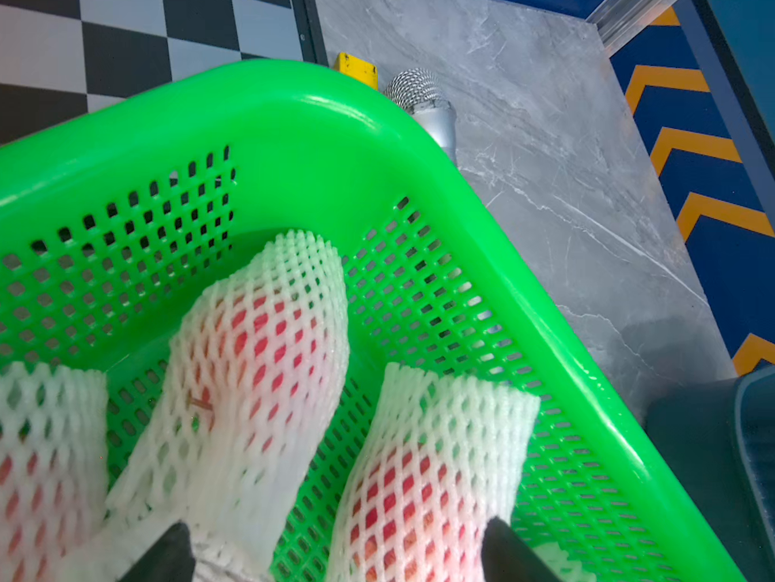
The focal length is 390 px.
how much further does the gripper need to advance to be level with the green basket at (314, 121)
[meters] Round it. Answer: 0.10 meters
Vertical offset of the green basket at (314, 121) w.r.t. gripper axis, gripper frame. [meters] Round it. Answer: up by 0.09 meters
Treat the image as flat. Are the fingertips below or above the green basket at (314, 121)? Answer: below
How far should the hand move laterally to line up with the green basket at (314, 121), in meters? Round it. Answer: left by 0.01 meters
